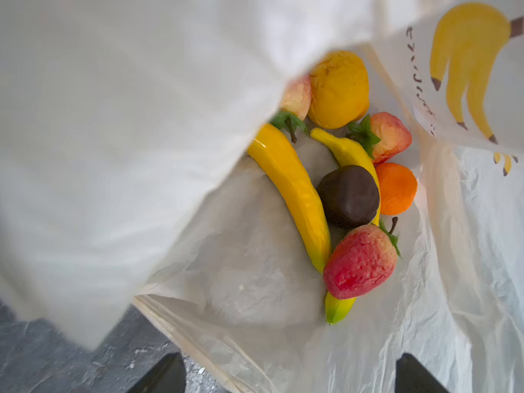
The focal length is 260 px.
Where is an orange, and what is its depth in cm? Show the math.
Position in the image: (399, 185)
Edge pixels: (394, 163), (401, 212)
Size in the image = sqrt((401 - 394)**2 + (212 - 163)**2) = 49 px
Physical size ~ 5.4 cm
Depth = focal length * physical size / size in the image = 260 * 5.4 / 49 = 28.7 cm
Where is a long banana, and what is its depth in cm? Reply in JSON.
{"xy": [271, 149], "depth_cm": 21.2}
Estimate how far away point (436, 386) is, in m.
0.08
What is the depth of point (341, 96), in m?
0.23
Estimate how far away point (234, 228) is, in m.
0.22
